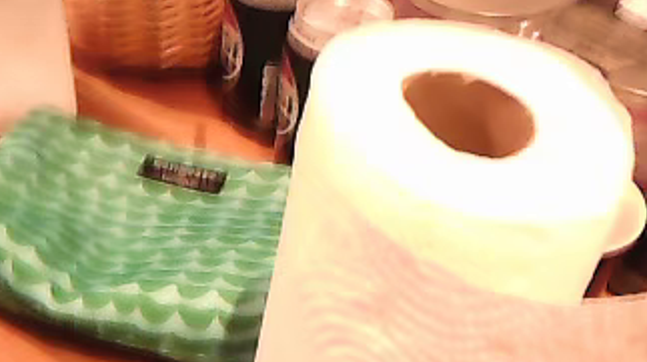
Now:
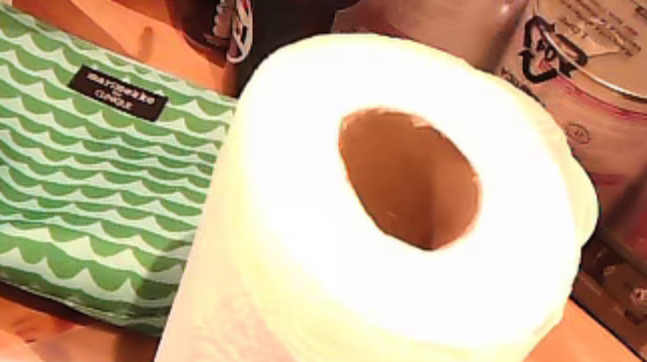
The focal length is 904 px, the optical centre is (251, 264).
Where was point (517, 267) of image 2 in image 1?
[578, 166]
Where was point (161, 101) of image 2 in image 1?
[222, 176]
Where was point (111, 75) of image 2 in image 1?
[173, 160]
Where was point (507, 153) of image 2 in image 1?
[551, 90]
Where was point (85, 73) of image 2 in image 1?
[150, 161]
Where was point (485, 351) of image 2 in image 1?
[563, 229]
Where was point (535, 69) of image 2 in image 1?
hidden
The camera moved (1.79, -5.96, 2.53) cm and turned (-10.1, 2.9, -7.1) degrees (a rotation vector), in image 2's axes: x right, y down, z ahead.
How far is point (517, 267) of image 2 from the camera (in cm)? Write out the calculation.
Same point in image 1: (578, 166)
Lens distortion: small
Without the rotation = (578, 166) rotated by (10.1, -2.9, 7.1) degrees = (556, 43)
Parallax in y = 43 - 267 = -224 px
Pixels from centre = 43 - 264 = -221 px
Depth = (focal length · move down - pixels from centre · move ahead) / parallax = (904 · (-5.96) - (-221) · 2.53) / (-224) = (-5387.84 - (-559.13)) / (-224) = -4828.71 / (-224) = 21.6 cm
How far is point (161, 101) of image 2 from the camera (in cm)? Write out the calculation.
Same point in image 1: (222, 176)
Lens distortion: small
Without the rotation = (222, 176) rotated by (10.1, -2.9, 7.1) degrees = (196, 5)
Parallax in y = 5 - 101 = -96 px
Pixels from centre = 5 - 264 = -259 px
Depth = (focal length · move down - pixels from centre · move ahead) / parallax = (904 · (-5.96) - (-259) · 2.53) / (-96) = (-5387.84 - (-655.27)) / (-96) = -4732.57 / (-96) = 49.3 cm
